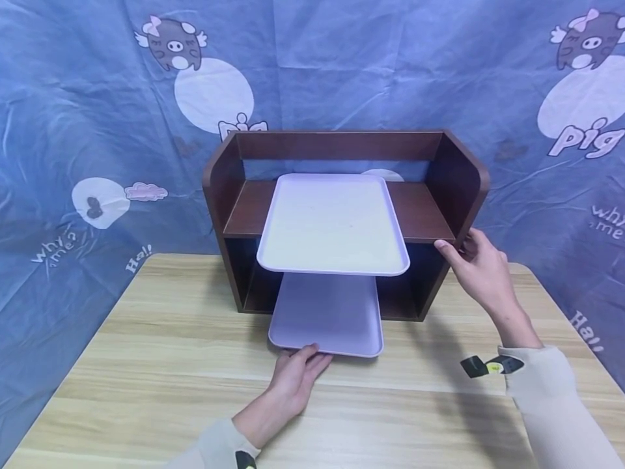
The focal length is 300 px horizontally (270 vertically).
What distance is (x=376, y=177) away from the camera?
633 mm

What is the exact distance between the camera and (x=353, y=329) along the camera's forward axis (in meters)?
0.595

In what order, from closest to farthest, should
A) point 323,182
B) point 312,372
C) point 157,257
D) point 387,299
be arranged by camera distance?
point 312,372 < point 323,182 < point 387,299 < point 157,257

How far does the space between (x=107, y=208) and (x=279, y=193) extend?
39.2 cm

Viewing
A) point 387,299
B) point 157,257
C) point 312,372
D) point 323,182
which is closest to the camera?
point 312,372

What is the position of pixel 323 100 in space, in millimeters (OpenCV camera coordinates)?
(19, -265, 543)

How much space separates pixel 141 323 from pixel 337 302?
1.417ft

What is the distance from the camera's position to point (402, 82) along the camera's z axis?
1.674 feet

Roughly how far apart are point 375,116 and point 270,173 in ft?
0.801

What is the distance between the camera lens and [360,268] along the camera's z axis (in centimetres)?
43.4

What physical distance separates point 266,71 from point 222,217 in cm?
27.8

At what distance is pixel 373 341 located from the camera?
572 mm

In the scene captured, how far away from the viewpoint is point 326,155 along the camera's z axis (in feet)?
2.033

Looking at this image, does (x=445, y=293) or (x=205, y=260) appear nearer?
(x=445, y=293)

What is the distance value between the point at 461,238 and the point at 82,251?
70.5 centimetres

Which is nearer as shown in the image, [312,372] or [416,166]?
[312,372]

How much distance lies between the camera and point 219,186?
0.486 metres

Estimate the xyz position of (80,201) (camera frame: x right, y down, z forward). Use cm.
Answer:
(-46.6, -7.3, 57.5)

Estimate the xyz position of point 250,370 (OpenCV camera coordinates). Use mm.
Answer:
(-119, 288, 569)

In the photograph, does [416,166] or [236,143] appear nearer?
[236,143]

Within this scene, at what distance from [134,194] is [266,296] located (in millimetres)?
393

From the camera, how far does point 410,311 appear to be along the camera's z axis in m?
0.669

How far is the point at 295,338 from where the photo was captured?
1.873 feet
